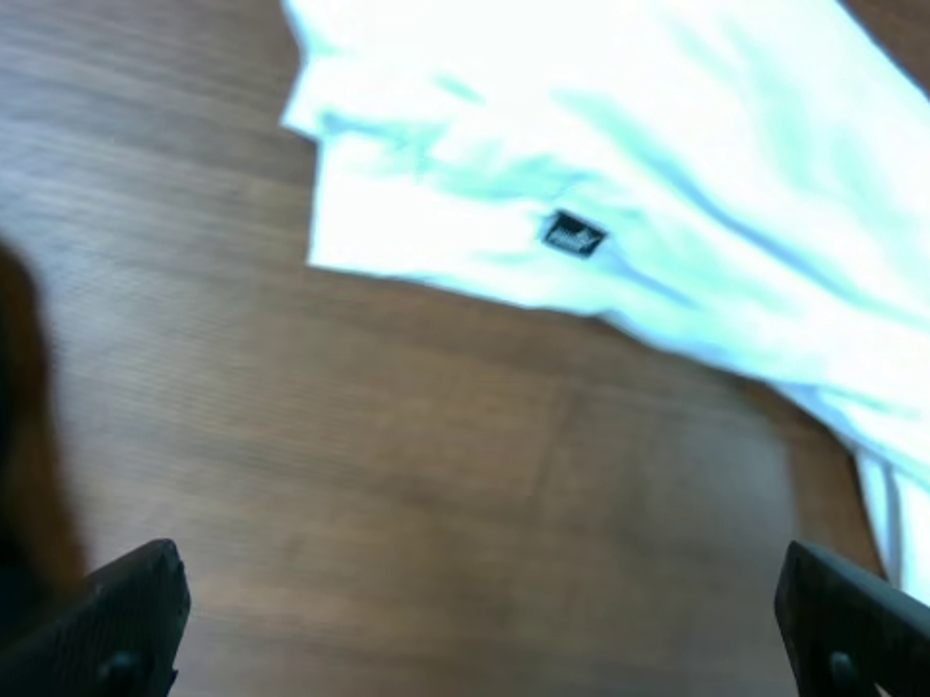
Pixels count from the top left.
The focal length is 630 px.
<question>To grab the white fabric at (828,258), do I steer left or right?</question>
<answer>Right.</answer>
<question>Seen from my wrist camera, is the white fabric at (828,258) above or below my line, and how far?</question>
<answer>0.4 inches up.</answer>
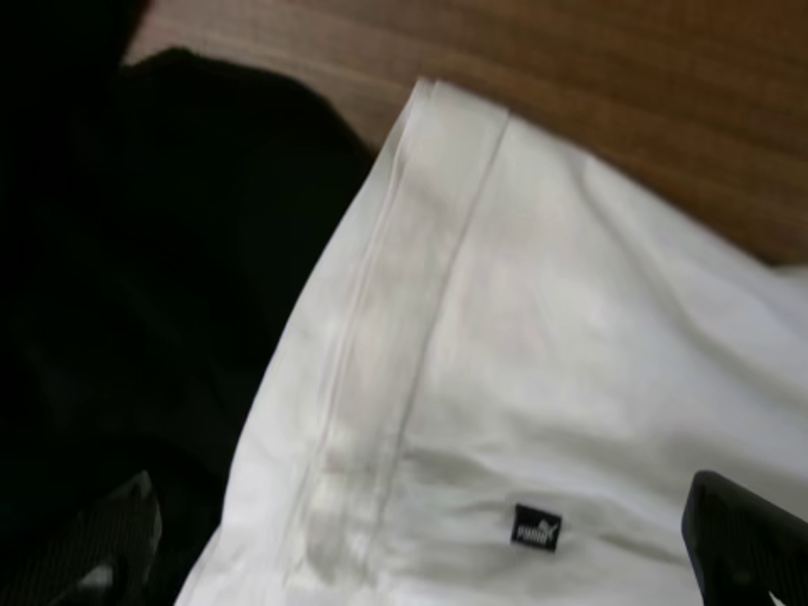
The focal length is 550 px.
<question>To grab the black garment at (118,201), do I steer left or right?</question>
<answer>Left.</answer>
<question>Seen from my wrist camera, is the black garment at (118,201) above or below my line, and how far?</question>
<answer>1.1 inches up.</answer>
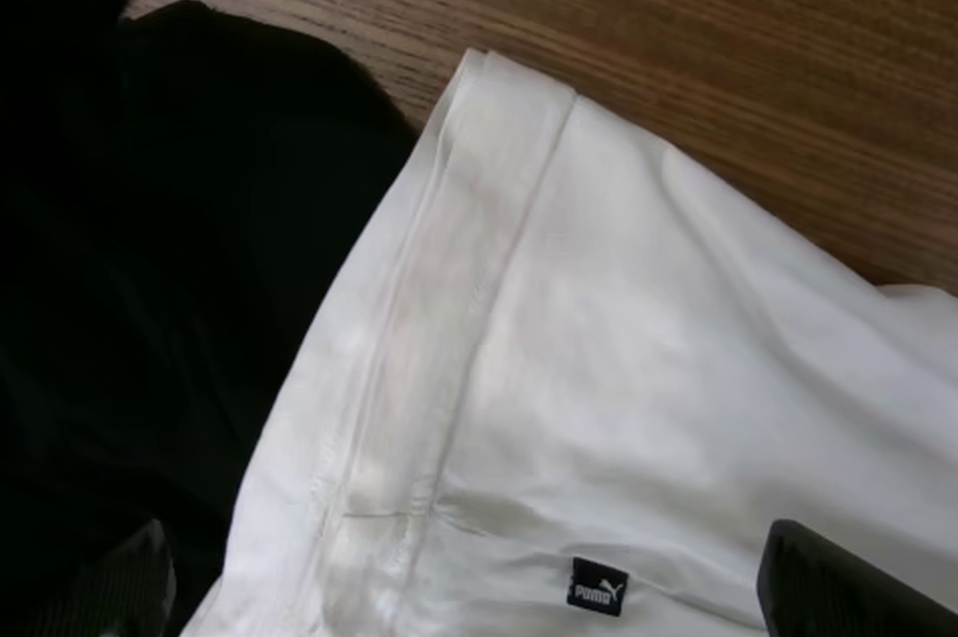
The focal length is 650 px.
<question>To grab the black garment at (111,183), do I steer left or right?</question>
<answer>Left.</answer>
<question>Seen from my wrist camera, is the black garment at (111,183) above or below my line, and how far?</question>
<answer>1.2 inches up.</answer>
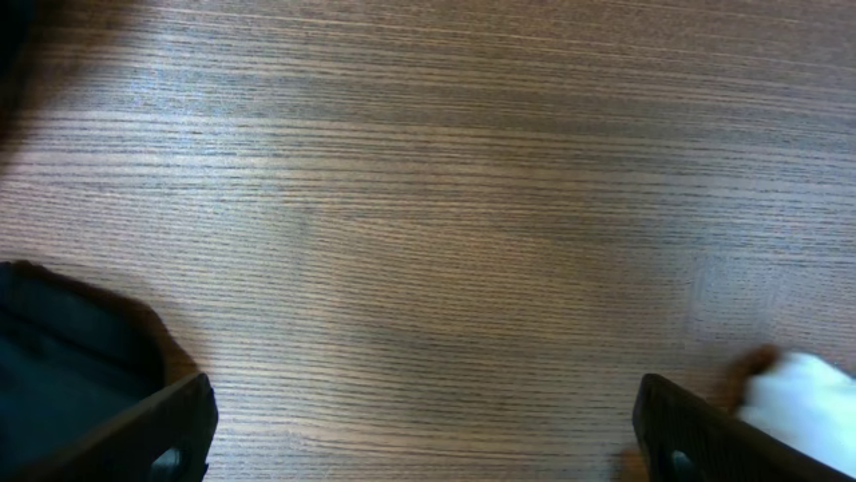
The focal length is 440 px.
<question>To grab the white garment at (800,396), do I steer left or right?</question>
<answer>Right.</answer>
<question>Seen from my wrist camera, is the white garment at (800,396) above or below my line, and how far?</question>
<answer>3.0 inches down.</answer>
